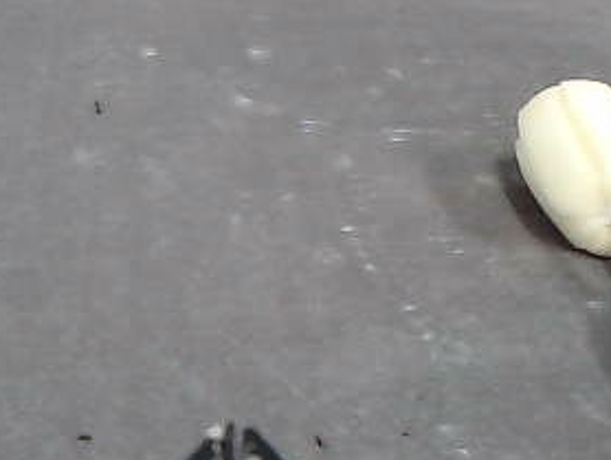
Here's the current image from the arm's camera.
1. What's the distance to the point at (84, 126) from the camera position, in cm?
47.8 centimeters.
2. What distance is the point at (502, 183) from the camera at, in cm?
46.8 centimeters.
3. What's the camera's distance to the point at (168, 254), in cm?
38.8 centimeters.
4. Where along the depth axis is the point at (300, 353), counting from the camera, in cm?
34.2 centimeters.
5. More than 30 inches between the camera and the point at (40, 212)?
No.
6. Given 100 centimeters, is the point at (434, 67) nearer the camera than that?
Yes.
